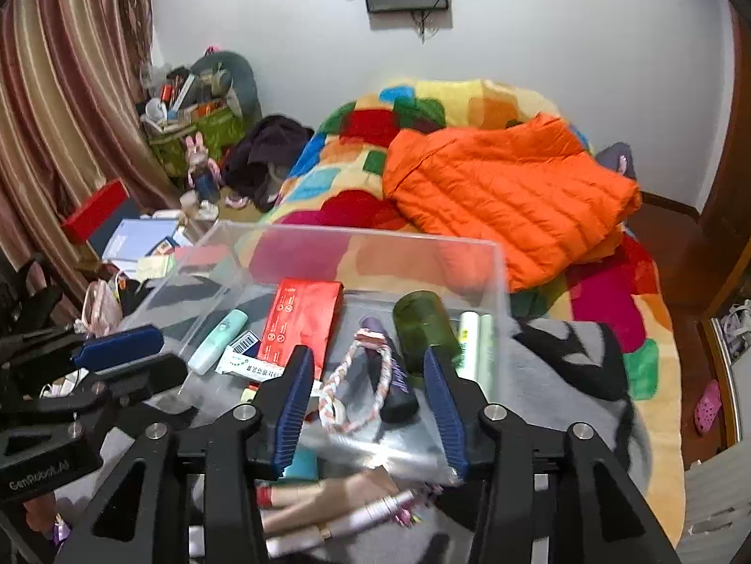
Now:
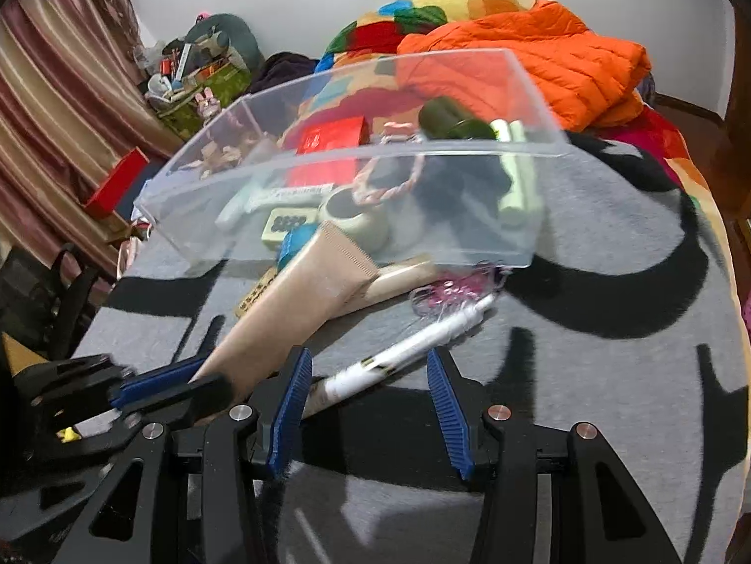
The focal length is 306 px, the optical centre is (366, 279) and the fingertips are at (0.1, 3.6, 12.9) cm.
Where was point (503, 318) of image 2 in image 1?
[426, 525]
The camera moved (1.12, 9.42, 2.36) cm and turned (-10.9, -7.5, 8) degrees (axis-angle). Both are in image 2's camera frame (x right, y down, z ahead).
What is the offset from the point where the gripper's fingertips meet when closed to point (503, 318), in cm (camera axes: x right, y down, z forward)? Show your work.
Same point in image 1: (426, 525)
Lens distortion: too large to triangulate
Depth ≈ 13.0 cm
Right of the camera ≈ 6.3 cm
Down from the camera ≈ 1.8 cm
From the fingertips = (right, down, depth) - fingertips = (6.3, 1.8, 13.0) - (0.1, 3.6, 12.9) = (6.2, -1.8, 0.1) cm
Is that point where the fingertips would close? no
